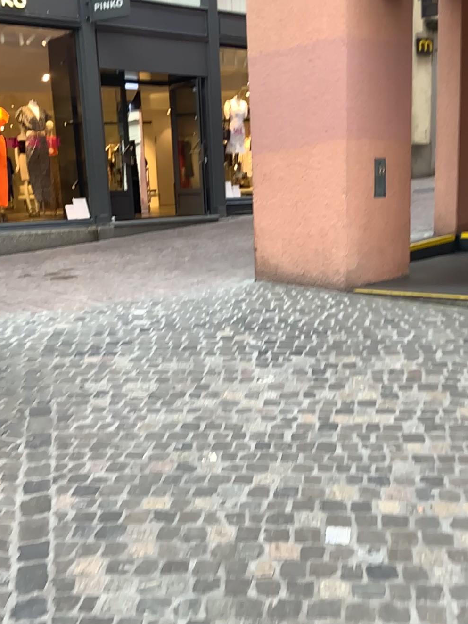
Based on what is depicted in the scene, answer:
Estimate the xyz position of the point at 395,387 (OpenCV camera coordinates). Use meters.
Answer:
(0.83, 0.39, 3.82)

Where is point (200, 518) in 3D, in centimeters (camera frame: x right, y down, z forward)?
(-12, 76, 271)

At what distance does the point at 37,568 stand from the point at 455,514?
146cm

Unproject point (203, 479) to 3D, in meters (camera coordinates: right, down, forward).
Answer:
(-0.12, 0.68, 3.00)

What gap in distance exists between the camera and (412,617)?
6.90ft

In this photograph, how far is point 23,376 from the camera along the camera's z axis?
4310mm

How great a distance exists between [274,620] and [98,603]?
56 centimetres

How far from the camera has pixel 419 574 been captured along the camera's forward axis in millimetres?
2290

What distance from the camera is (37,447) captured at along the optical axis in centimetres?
338

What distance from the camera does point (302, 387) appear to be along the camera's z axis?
389cm

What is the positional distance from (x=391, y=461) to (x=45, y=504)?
4.59 feet

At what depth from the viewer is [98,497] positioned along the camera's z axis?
2.92 metres

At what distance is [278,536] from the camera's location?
256 cm

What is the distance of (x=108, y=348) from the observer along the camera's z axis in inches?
186

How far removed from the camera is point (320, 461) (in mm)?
3077
